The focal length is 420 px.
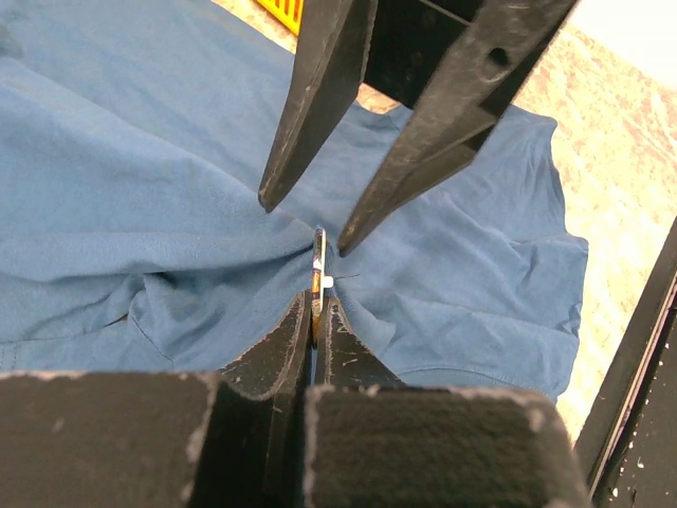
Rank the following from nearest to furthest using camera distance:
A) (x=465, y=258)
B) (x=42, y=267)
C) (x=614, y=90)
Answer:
(x=42, y=267) < (x=465, y=258) < (x=614, y=90)

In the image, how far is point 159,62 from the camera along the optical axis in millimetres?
374

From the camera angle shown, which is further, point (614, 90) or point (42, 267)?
point (614, 90)

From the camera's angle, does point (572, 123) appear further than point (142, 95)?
Yes

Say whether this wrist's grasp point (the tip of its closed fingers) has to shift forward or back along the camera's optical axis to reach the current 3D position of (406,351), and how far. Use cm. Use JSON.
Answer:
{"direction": "forward", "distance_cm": 13.4}

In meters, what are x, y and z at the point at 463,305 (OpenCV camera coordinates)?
(0.097, 0.037, 0.317)

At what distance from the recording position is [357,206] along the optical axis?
0.142 m

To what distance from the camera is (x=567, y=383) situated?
0.289 meters

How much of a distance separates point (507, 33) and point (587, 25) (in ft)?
2.152

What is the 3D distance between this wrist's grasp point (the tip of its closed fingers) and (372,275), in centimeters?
16.9

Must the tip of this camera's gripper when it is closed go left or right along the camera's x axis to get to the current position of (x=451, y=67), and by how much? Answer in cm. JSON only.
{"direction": "right", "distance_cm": 3.9}

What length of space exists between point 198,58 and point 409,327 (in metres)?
0.314

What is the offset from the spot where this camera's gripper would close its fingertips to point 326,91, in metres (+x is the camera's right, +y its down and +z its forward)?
(0.002, -0.075, -0.006)

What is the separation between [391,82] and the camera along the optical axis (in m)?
0.177

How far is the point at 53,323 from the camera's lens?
0.818 ft

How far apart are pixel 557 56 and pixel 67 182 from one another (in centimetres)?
57.9

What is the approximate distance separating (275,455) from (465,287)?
0.956 ft

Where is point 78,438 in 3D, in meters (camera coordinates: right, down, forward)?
(-0.019, 0.014, 0.031)

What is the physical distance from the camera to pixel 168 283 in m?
0.244

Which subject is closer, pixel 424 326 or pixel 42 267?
pixel 42 267

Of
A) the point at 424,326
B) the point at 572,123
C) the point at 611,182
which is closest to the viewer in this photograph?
the point at 424,326

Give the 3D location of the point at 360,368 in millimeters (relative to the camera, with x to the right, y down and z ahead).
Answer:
(5, 23, 84)

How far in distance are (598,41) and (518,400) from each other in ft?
2.385

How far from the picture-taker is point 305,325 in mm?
114

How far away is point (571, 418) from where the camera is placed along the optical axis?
0.985 ft

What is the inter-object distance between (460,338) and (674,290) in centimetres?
25.7

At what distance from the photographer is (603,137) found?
473 millimetres
